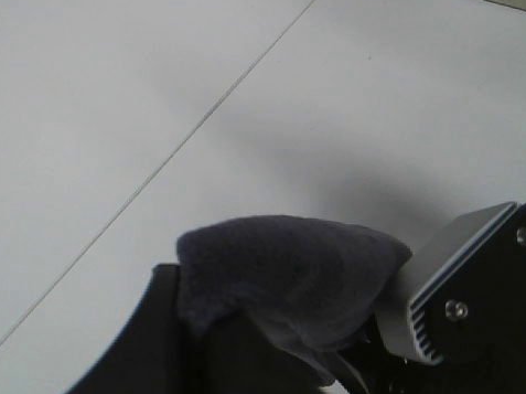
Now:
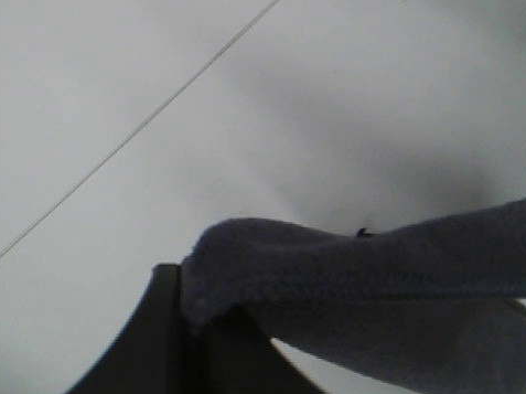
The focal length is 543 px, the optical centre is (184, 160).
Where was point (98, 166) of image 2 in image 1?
[97, 234]
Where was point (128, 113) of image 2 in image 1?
[122, 181]
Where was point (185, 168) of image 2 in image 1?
[180, 230]
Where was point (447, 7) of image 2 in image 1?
[411, 59]
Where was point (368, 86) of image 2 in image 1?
[346, 139]
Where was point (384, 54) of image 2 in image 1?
[357, 108]
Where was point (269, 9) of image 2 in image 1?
[247, 74]
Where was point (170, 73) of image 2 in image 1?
[159, 140]
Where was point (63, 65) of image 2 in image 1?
[59, 141]
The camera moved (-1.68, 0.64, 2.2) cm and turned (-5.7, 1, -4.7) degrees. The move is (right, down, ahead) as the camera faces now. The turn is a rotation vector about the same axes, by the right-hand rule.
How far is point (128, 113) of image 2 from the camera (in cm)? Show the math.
In image 1: (122, 181)
Lens distortion: small
Corrected for the turn = (122, 181) rotated by (5.7, -1, 4.7) degrees = (113, 121)
Shift in x = 113 - 128 = -15 px
Pixels from centre = 113 - 184 = -71 px
Depth = (focal length · move right - pixels from centre · move ahead) / shift = (543 · (-1.68) - (-71) · 2.2) / (-15) = (-912.24 - (-156.2)) / (-15) = -756.04 / (-15) = 50.4 cm
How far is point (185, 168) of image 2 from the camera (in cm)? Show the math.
In image 1: (180, 230)
Lens distortion: small
Corrected for the turn = (180, 230) rotated by (5.7, -1, 4.7) degrees = (167, 175)
Shift in x = 167 - 185 = -18 px
Pixels from centre = 167 - 184 = -17 px
Depth = (focal length · move right - pixels from centre · move ahead) / shift = (543 · (-1.68) - (-17) · 2.2) / (-18) = (-912.24 - (-37.4)) / (-18) = -874.84 / (-18) = 48.6 cm
